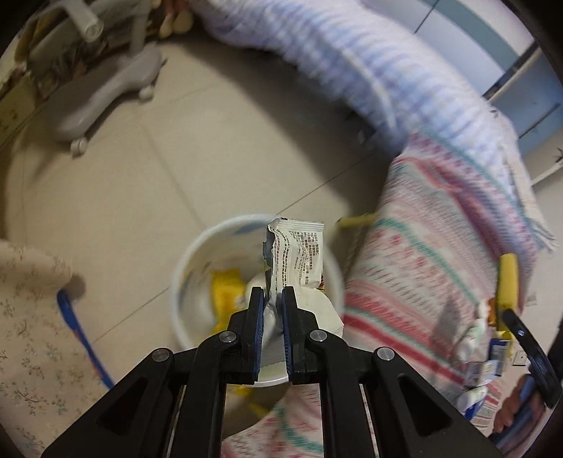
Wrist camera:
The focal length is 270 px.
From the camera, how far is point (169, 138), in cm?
59.3 centimetres
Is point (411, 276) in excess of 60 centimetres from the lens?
Nope
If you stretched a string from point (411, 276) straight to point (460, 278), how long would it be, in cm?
13.0 centimetres
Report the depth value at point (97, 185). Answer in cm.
48.4 centimetres
